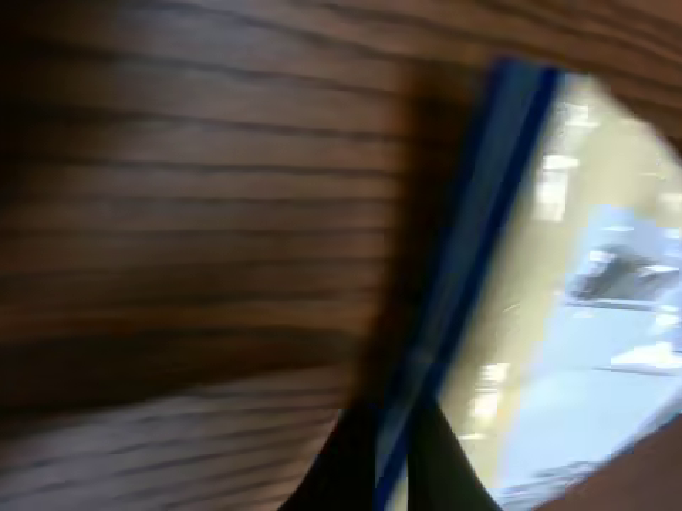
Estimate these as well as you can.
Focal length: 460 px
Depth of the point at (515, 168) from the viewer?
The depth is 0.091 meters.
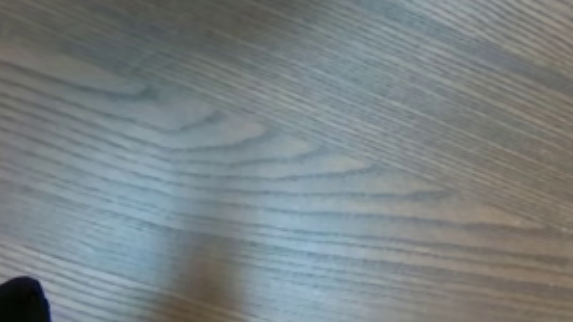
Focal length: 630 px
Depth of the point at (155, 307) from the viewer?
The depth is 0.403 meters.
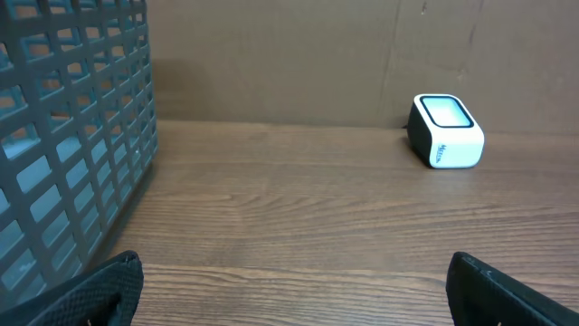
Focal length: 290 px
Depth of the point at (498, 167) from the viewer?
The depth is 0.489 meters.
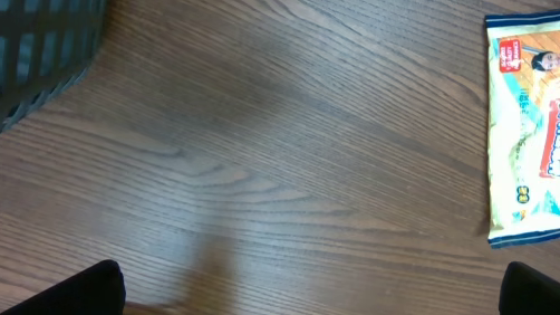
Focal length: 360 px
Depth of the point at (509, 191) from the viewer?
The depth is 0.371 meters.
